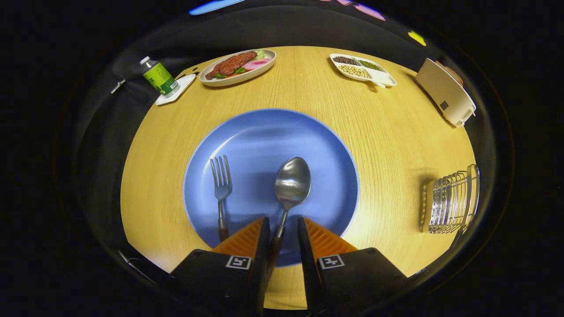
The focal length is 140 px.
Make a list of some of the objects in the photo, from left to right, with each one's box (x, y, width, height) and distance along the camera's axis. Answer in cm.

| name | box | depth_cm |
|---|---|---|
| blue plate | [183, 109, 176, 158] | 18.8 |
| white divided plate | [199, 49, 77, 38] | 24.0 |
| cooked meat | [205, 51, 52, 29] | 26.0 |
| metal fork | [210, 155, 22, 87] | 17.6 |
| white divided plate | [330, 54, 67, 33] | 22.5 |

